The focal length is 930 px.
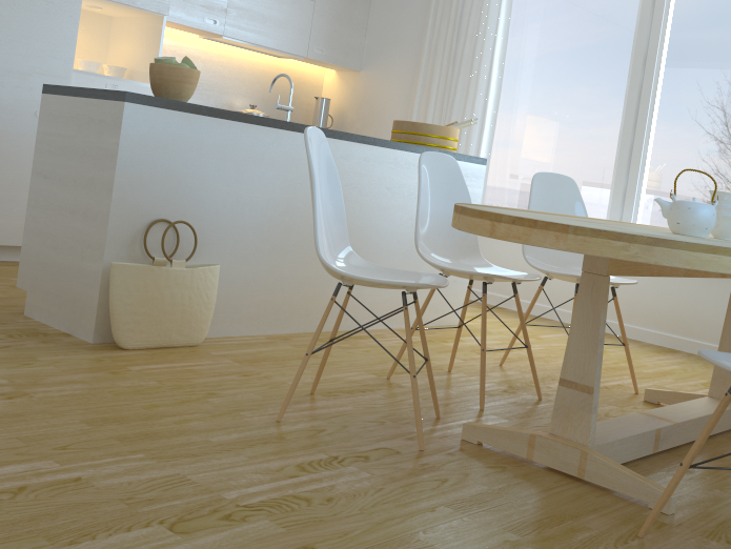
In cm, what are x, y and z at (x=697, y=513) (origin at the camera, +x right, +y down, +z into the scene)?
(89, 64, 256)

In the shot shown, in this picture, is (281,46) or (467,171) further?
(281,46)

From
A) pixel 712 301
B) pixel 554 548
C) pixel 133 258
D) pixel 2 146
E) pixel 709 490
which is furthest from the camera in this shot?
pixel 712 301

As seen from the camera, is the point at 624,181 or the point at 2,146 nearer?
the point at 2,146

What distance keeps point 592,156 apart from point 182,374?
144 inches

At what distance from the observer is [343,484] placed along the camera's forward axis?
7.81ft

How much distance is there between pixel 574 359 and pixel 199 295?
61.9 inches

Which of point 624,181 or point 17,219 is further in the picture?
point 624,181

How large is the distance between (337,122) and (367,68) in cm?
50

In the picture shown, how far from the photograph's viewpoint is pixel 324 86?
24.5 ft

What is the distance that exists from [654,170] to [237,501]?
4297mm

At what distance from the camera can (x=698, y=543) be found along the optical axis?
234cm

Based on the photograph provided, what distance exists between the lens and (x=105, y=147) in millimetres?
3479

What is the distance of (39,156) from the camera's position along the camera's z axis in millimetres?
3792

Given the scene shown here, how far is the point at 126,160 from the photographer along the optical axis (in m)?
3.46

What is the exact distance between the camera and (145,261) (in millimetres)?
3614

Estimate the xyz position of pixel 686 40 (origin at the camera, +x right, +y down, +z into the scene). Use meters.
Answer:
(1.96, -1.43, 5.60)

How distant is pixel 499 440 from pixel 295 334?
5.26ft

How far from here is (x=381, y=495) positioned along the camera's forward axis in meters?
2.34

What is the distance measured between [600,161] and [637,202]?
0.38 meters

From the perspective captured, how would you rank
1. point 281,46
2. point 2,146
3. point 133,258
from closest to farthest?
1. point 133,258
2. point 2,146
3. point 281,46

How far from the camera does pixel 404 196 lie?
472 centimetres

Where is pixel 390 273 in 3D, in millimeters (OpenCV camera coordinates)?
(83, -3, 3089)
